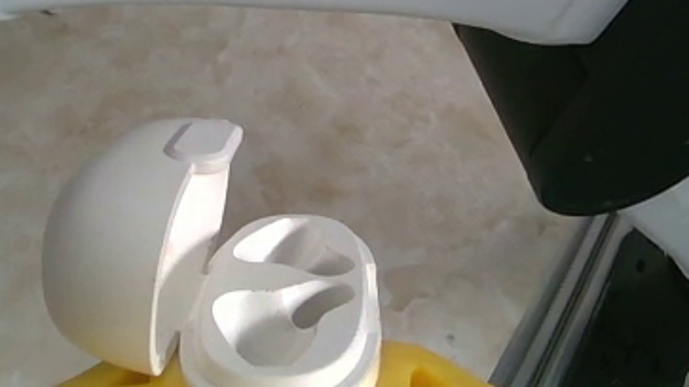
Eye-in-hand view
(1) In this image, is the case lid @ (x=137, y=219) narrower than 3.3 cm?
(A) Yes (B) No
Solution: (A) Yes
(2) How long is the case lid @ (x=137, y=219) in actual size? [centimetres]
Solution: 2.8 cm
